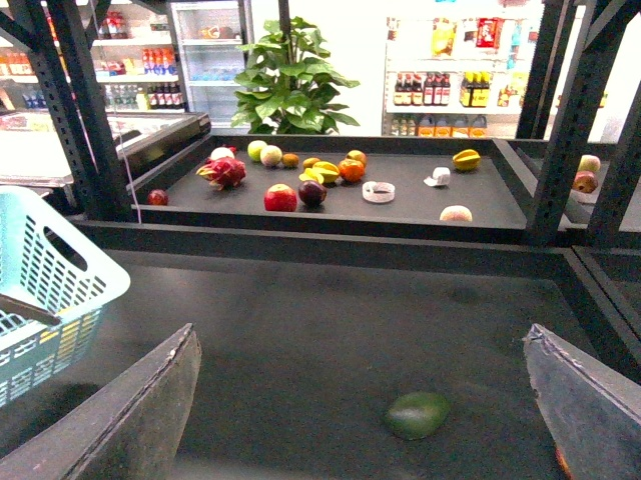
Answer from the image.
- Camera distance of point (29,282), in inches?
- 26.8 in
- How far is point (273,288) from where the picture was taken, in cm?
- 84.6 cm
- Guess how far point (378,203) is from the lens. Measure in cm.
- 117.1 cm
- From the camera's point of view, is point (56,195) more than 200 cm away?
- no
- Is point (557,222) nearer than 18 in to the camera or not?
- no
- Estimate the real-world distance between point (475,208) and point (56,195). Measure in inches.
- 43.6 in
